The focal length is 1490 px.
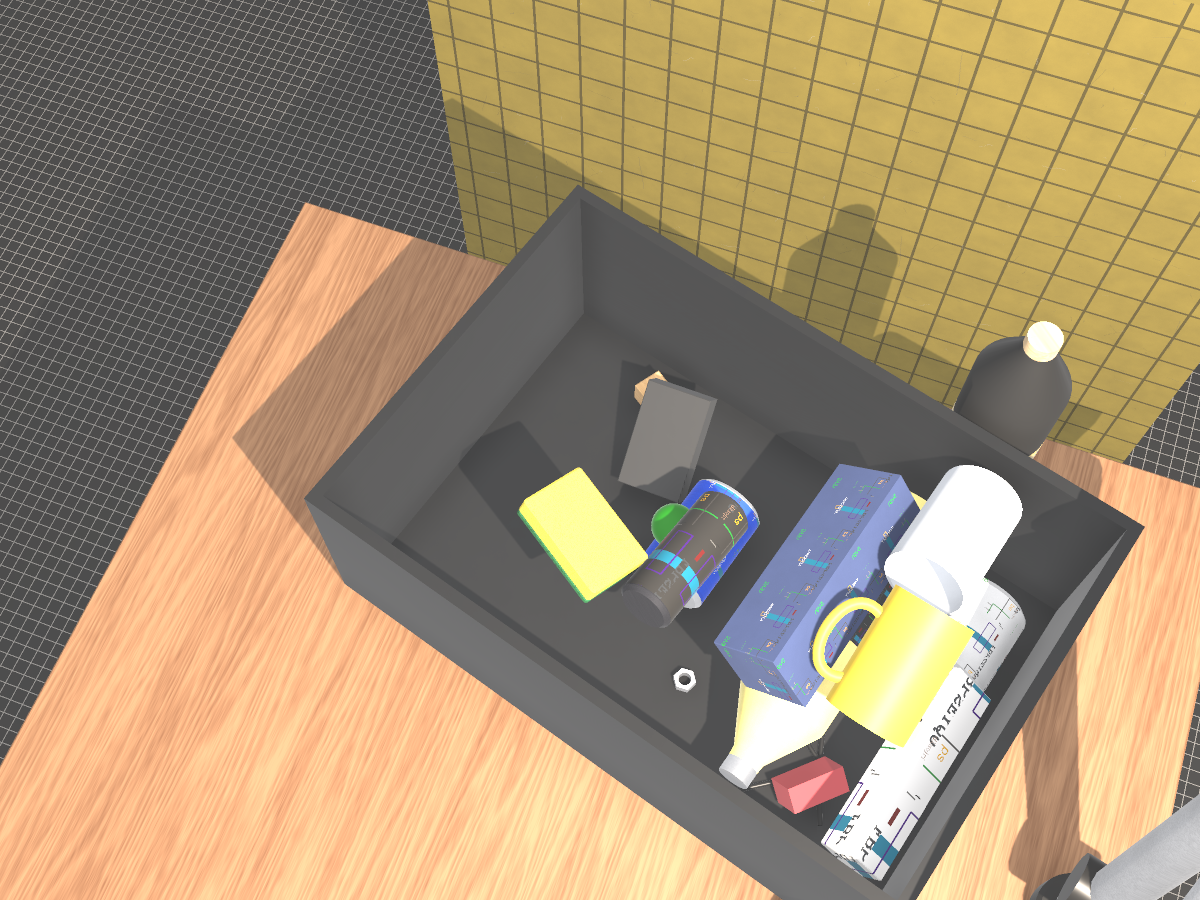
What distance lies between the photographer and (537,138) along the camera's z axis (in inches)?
80.51

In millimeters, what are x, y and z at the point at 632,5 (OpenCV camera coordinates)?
(38, -519, 1736)

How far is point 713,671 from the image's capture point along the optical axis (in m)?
1.439

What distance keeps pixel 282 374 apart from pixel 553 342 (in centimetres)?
29.0

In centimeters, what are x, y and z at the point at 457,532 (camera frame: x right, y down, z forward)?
(-14.4, 8.3, 150.1)

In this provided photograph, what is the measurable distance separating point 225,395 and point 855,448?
0.659 metres

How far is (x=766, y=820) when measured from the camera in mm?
1166

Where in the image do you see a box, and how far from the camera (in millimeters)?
[818,582], 1270 millimeters

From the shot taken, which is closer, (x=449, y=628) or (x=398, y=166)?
(x=449, y=628)

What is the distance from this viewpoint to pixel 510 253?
2.352 meters

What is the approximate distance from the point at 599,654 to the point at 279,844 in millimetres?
347

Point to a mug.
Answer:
[892,662]

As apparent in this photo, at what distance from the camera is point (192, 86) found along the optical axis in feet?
9.479

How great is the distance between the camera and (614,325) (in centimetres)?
158.3

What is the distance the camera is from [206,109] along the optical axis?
9.403 ft

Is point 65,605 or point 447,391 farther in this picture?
point 65,605

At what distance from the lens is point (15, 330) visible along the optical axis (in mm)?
2664

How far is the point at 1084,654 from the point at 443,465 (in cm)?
65.8

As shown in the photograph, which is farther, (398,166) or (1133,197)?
(398,166)
